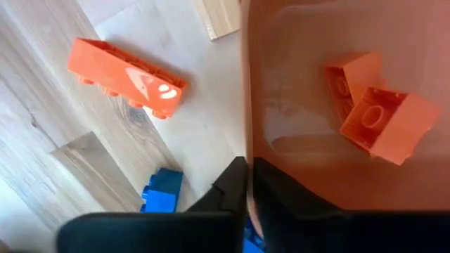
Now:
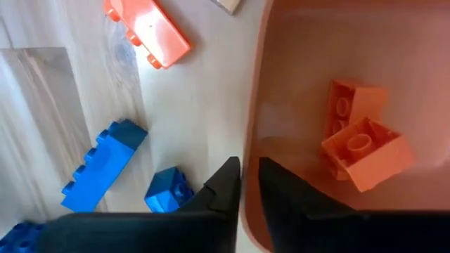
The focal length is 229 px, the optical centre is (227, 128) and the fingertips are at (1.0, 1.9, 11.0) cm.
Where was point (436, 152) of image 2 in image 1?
out of view
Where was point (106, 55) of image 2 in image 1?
[123, 123]
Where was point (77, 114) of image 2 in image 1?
[123, 181]
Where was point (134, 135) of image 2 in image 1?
[173, 179]
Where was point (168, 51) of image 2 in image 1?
[166, 101]
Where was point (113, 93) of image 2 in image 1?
[142, 152]
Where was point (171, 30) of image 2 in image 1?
[161, 82]
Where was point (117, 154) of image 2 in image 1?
[163, 203]
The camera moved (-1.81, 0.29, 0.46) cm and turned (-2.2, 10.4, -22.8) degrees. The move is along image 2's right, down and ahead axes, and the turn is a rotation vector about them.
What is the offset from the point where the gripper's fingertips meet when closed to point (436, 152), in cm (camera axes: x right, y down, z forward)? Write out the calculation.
Match in image 1: out of view, so can't triangulate
Estimated depth: about 18.7 cm
Right of the camera: about 17.4 cm
Down from the camera: about 2.0 cm
Offset = (right, down, depth) - fingertips = (17.4, 2.0, 18.7) - (1.0, 1.9, 11.0) = (16.4, 0.1, 7.7) cm
Would the fingertips close on that exact spot? no
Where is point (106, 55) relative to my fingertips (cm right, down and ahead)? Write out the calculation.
Match in image 1: (123, 123)
Lens distortion: small
Corrected for the turn = (123, 123) rotated by (2.2, -10.4, 22.8) degrees = (82, 60)
Shift in x = 82 - 106 = -24 px
Pixels from centre = 82 - 227 = -145 px
Depth = (focal length * move right - pixels from centre * move ahead) / shift = (229 * (-1.81) - (-145) * 0.46) / (-24) = (-414.49 - (-66.7)) / (-24) = -347.79 / (-24) = 14.5 cm
Right of the camera = (x - centre x) * depth / focal length = (106 - 227) * 14.5 / 229 = -7.7 cm
Down from the camera = (y - centre y) * depth / focal length = (55 - 128) * 14.5 / 229 = -4.6 cm
Offset = (right, down, depth) - fingertips = (-7.7, -4.6, 14.5) - (1.0, 1.9, 11.0) = (-8.7, -6.5, 3.5) cm
Would the fingertips close on that exact spot? no
